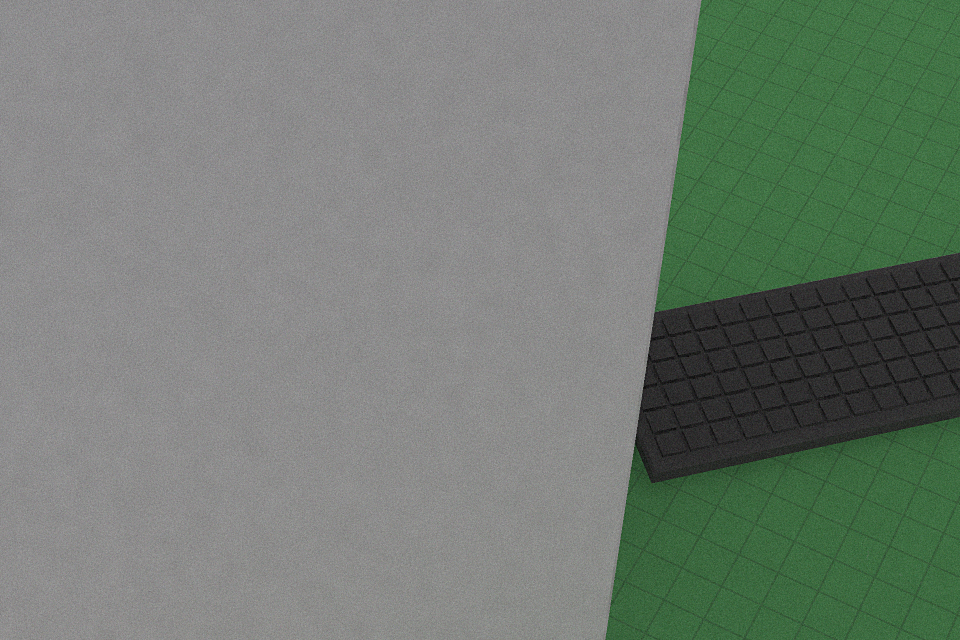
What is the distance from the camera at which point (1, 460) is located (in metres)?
0.544

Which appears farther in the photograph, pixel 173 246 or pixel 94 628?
pixel 94 628

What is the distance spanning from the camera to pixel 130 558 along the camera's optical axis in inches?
23.75

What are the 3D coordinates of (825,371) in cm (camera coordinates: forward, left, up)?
(111.4, -23.1, -3.4)

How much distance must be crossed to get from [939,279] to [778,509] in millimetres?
228

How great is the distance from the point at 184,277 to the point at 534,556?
23.4 cm

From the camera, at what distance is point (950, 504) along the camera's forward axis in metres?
1.065

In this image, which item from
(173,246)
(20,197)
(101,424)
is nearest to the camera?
(20,197)

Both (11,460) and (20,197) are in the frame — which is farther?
(11,460)

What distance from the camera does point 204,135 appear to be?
0.464 m

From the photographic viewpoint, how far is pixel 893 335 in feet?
3.730

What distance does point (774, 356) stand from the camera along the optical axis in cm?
112.1

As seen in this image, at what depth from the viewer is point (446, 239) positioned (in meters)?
0.523

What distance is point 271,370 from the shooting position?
1.794ft

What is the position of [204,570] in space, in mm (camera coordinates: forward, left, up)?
(622, 103, -93)

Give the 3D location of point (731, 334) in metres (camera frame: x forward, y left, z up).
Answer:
(1.133, -0.171, -0.010)

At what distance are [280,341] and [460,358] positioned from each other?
0.066 metres

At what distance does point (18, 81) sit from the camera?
43.4cm

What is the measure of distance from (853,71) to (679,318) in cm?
32.6

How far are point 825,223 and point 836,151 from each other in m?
0.080

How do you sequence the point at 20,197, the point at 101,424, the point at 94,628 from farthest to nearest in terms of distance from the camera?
1. the point at 94,628
2. the point at 101,424
3. the point at 20,197
